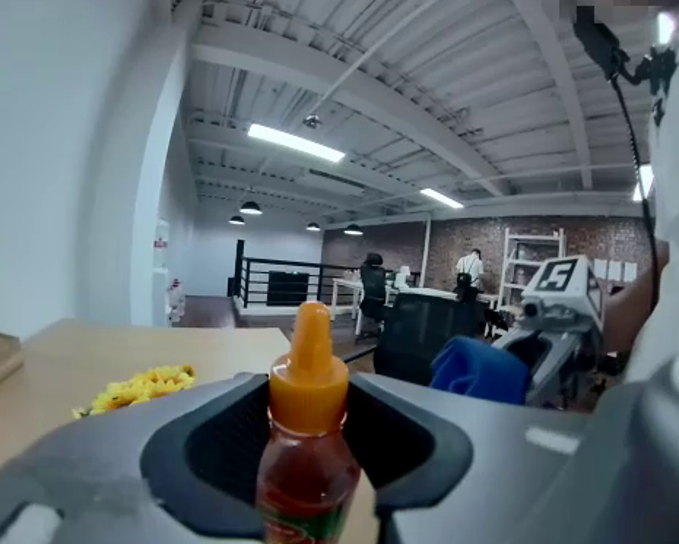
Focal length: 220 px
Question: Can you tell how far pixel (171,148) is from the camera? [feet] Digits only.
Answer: 6.7

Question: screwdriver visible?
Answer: no

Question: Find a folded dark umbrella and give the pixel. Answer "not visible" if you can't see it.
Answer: not visible

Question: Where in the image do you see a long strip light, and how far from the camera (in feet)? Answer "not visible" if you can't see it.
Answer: (294,144), 7.2 feet

